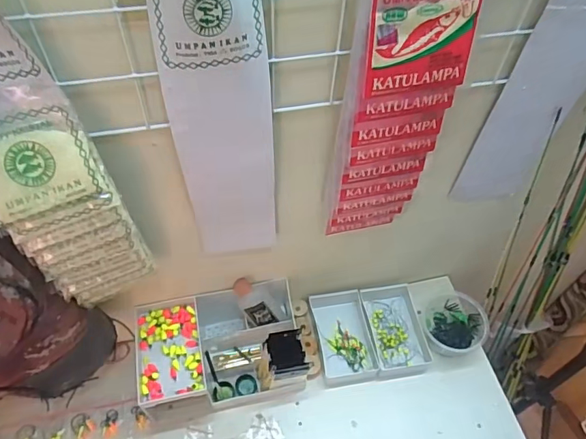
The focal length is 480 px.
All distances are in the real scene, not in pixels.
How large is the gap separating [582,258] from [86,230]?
3.106 ft

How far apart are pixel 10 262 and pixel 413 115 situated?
409mm

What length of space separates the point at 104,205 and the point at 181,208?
11.7cm

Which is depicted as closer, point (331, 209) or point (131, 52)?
point (131, 52)

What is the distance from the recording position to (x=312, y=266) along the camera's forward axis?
2.580 feet

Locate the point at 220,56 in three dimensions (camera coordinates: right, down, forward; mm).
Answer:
(-58, -130, 383)

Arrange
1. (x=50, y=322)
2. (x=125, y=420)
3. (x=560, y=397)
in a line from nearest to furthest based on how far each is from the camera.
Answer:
1. (x=50, y=322)
2. (x=125, y=420)
3. (x=560, y=397)

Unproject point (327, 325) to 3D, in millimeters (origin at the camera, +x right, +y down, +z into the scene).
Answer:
(57, 175, 796)

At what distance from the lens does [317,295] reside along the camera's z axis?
0.822 metres

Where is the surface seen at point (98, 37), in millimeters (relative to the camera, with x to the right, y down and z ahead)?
(-155, -145, 385)

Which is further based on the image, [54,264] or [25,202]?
[54,264]

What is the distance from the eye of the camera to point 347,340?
30.67 inches

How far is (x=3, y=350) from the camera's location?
18.57 inches

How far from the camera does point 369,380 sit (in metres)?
0.738

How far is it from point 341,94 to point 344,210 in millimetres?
177

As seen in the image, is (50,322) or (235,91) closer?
(235,91)

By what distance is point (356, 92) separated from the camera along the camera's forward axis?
0.443 metres

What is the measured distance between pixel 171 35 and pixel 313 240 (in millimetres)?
450

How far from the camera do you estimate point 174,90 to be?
1.326 feet

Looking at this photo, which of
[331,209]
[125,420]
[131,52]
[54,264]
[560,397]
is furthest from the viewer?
[560,397]

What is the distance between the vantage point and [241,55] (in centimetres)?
38.8

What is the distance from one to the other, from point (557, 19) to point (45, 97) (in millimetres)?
461

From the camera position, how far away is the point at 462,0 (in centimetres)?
39.9
